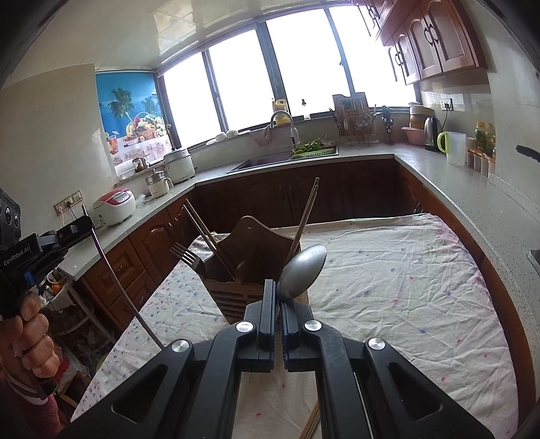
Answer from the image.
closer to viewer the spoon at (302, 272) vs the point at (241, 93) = the spoon at (302, 272)
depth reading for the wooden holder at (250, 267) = 11.9 inches
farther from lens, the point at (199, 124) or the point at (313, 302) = the point at (199, 124)
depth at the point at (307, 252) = 4.2 inches
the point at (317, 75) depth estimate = 58.8 inches
